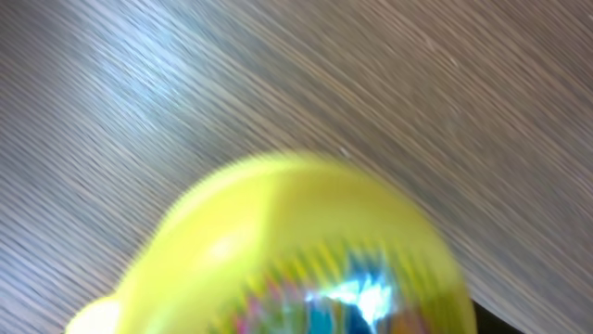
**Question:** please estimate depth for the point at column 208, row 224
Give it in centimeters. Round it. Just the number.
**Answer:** 13

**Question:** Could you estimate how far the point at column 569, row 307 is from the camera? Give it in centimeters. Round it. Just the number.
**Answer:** 15

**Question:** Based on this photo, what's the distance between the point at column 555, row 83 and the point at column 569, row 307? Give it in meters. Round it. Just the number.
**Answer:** 0.11

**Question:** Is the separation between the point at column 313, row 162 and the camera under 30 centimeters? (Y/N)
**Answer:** Y

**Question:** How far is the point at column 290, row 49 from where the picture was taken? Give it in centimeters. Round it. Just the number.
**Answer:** 14

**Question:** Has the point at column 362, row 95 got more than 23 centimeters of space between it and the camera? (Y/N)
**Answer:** N

